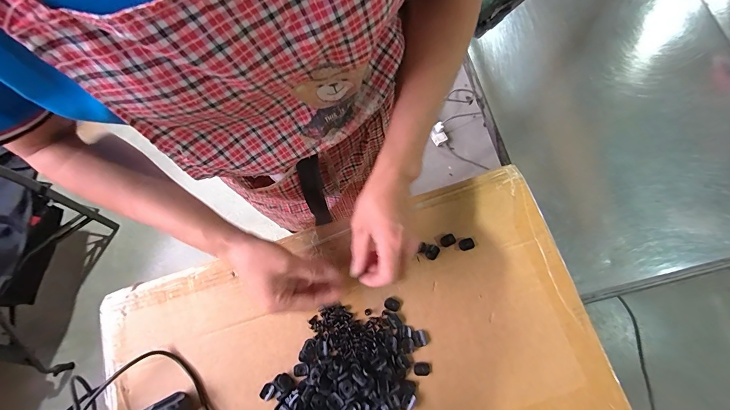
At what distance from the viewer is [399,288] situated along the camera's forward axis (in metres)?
0.43

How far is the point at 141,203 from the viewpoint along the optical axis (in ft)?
1.10

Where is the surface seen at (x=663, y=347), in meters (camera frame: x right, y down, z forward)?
(1.109, 0.529, 1.216)

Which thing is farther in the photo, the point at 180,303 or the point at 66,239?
the point at 66,239

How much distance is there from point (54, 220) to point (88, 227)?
0.10m

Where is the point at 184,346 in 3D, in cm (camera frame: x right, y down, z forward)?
(-22.9, 18.0, 41.5)

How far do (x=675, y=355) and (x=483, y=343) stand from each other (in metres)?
1.30

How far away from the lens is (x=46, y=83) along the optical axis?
20.4cm

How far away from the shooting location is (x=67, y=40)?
17.5 cm

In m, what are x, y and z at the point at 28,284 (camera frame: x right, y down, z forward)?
(-1.066, 0.253, 1.037)

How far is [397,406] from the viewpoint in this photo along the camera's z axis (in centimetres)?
39.1

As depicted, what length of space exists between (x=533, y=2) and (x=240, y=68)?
2.369ft

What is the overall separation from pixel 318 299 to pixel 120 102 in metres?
0.25

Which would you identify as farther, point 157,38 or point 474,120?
point 474,120

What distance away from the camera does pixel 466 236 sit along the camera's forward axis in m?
0.44

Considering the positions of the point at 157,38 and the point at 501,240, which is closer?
the point at 157,38

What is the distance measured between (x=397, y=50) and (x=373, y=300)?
0.30 m

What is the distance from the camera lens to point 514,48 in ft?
2.17

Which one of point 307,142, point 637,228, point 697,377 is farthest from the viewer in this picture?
point 697,377

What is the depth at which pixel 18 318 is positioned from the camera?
99.0cm

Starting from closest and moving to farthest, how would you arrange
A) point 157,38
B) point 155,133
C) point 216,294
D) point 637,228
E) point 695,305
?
point 157,38
point 155,133
point 216,294
point 637,228
point 695,305

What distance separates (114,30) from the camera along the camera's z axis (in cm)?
16.6

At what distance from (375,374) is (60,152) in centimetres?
40.7
